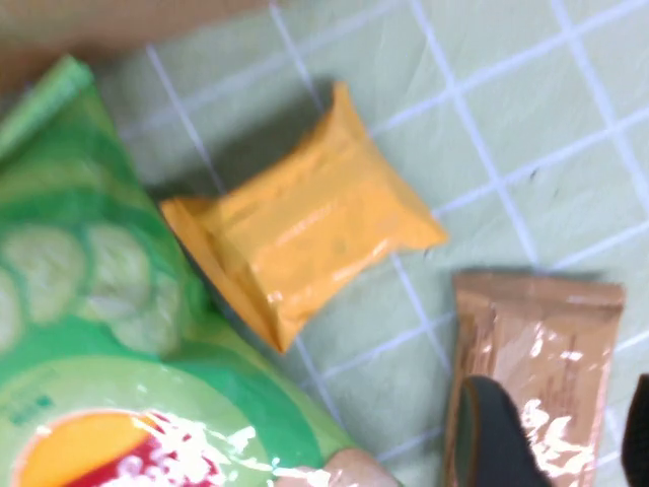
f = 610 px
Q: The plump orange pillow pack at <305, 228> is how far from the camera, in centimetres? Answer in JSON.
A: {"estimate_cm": 21.0}
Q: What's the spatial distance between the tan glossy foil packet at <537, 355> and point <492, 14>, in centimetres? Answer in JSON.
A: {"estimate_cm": 12.9}
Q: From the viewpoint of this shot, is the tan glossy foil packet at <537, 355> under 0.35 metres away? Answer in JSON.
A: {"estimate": true}
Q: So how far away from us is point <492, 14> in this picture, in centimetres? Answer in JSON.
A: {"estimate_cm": 23.4}
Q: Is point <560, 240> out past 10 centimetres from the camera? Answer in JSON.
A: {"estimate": true}
